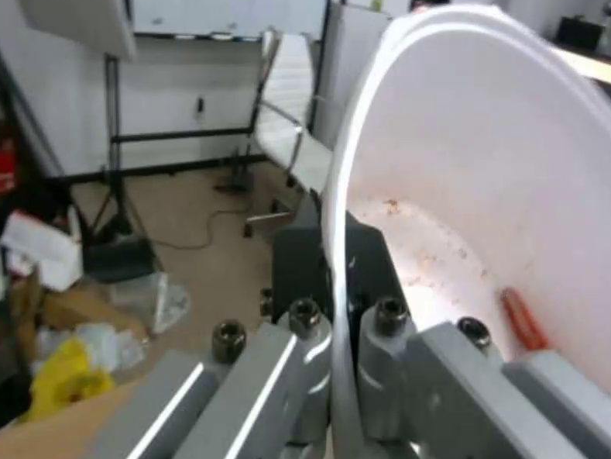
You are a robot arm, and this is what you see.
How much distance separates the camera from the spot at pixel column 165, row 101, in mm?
Around 2752 millimeters

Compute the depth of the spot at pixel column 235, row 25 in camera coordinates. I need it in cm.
Around 269.0 centimeters

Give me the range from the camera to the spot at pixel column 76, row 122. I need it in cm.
Around 241.4 centimeters

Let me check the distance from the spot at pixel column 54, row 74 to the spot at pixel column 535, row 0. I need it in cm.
Around 544.7 centimeters

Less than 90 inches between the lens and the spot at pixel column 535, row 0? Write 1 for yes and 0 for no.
0

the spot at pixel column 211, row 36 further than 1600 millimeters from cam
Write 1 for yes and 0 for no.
1

